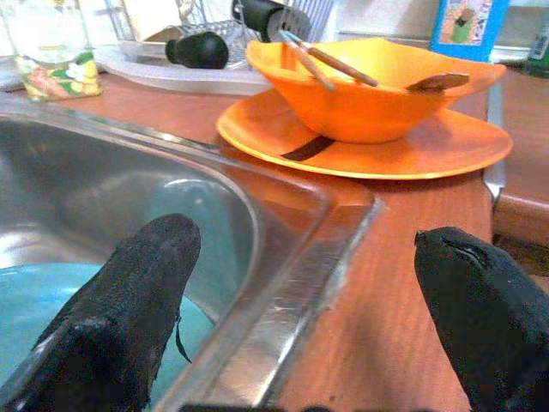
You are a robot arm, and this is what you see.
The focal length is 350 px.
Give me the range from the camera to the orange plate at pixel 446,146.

10.8 inches.

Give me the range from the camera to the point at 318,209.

7.9 inches.

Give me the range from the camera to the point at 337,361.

4.9 inches.

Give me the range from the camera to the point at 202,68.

16.0 inches.

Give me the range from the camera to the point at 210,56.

15.6 inches.

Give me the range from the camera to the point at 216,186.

9.4 inches.

